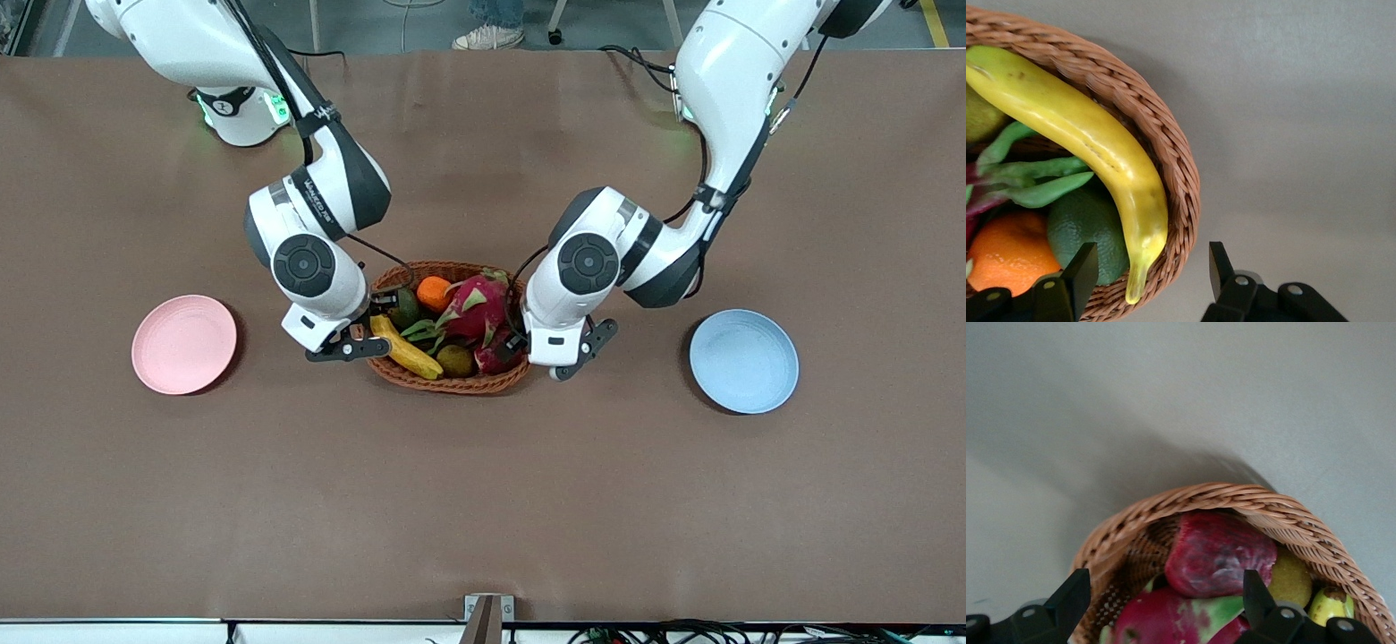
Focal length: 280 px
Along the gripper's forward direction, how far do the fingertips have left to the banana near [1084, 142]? 0.028 meters
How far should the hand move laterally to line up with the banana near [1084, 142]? left by 0.047 meters
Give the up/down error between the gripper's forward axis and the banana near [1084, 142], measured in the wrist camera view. up by 0.064 meters
